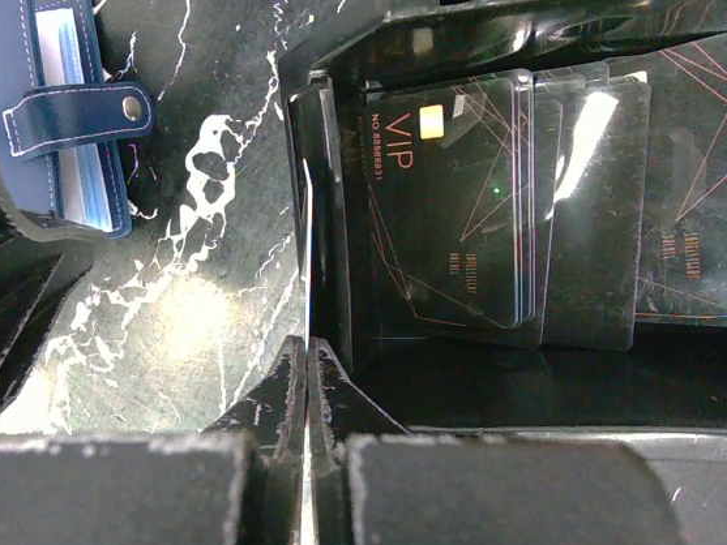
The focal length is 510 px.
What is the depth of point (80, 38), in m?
0.210
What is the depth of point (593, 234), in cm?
16.8
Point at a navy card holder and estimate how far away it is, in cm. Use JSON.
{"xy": [15, 60], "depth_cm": 19.1}
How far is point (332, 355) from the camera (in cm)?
12.9
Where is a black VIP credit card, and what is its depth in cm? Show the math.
Pixel: (441, 167)
Edges: (438, 88), (447, 324)
Size in pixels = sqrt((447 - 438)**2 + (324 - 88)**2) = 236 px
Physical size ~ 8.5 cm
Distance = focal length * physical size / size in pixels = 510 * 8.5 / 236 = 18.4 cm
